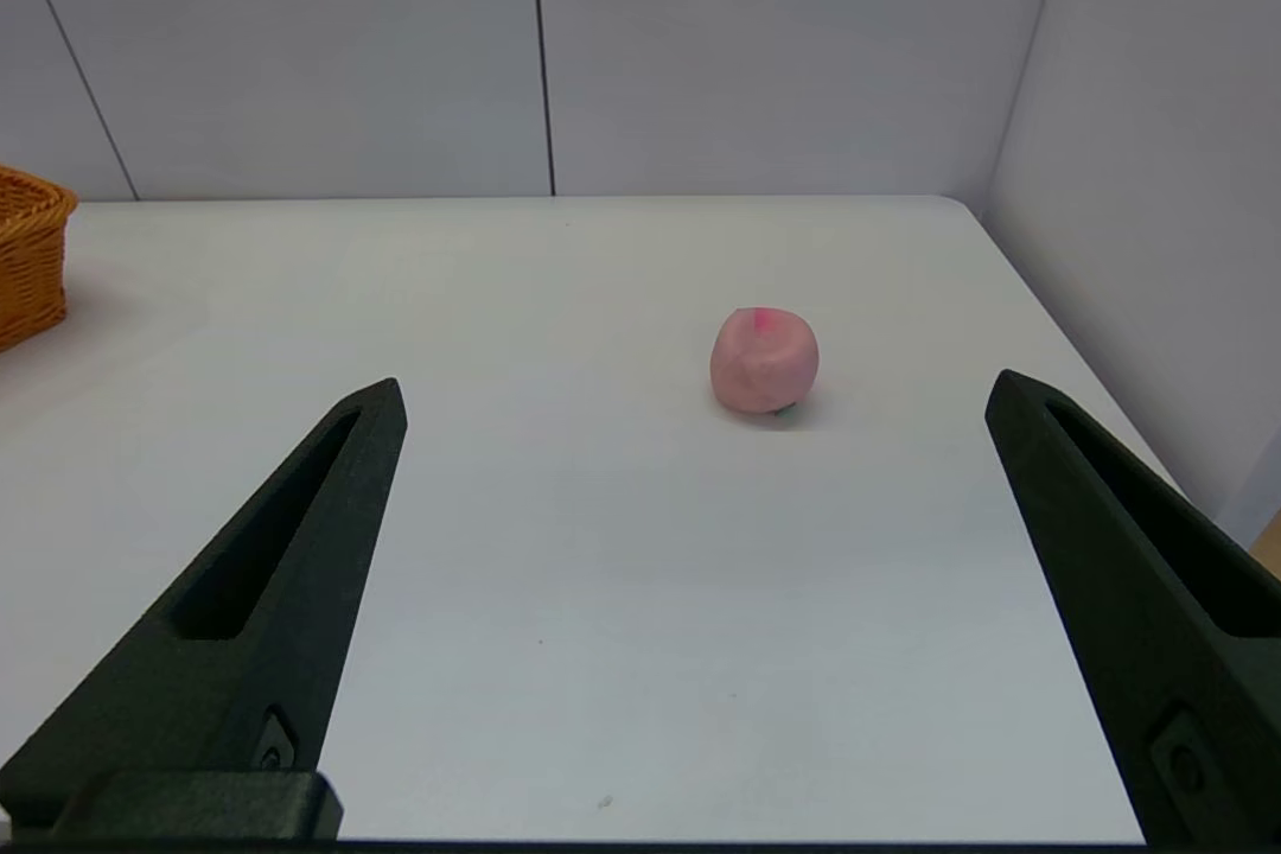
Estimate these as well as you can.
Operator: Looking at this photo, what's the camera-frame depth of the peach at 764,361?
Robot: about 39.3 cm
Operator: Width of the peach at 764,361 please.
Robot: about 5.7 cm
